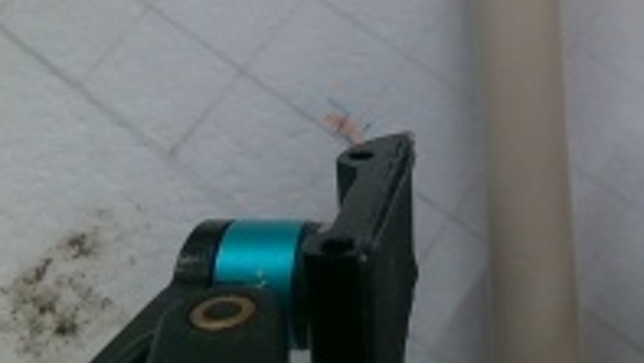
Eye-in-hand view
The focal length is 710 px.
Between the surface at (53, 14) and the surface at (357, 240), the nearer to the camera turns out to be the surface at (357, 240).
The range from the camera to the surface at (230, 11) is 14.1 cm.
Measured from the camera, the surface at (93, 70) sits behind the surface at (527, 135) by 2.3 cm.
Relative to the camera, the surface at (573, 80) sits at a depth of 12.3 cm.
